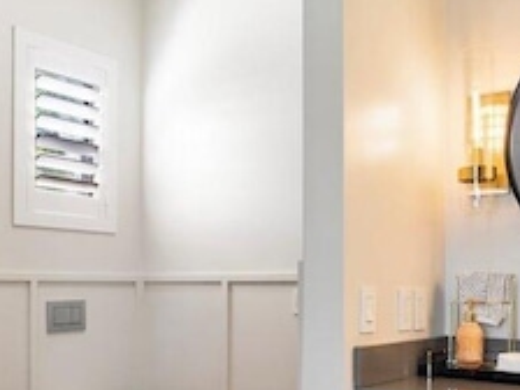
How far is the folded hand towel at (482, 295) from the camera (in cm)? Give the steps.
Endpoints: (455, 297), (517, 297)
Physical size ≈ 20.2 cm
Size in pixels = 517 - 455 = 62 px
Focal length ≈ 660 px
Depth = focal length * physical size / size in pixels = 660 * 20.2 / 62 = 215.0 cm
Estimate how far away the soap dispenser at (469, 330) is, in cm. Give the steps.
Endpoints: (469, 301), (469, 368)
Physical size ≈ 21.0 cm
Size in pixels = 368 - 301 = 67 px
Depth = focal length * physical size / size in pixels = 660 * 21.0 / 67 = 206.9 cm
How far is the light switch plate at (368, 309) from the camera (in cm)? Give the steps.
Endpoints: (368, 285), (367, 334)
Physical size ≈ 13.9 cm
Size in pixels = sqrt((368 - 367)^2 + (334 - 285)^2) = 49 px
Depth = focal length * physical size / size in pixels = 660 * 13.9 / 49 = 187.2 cm
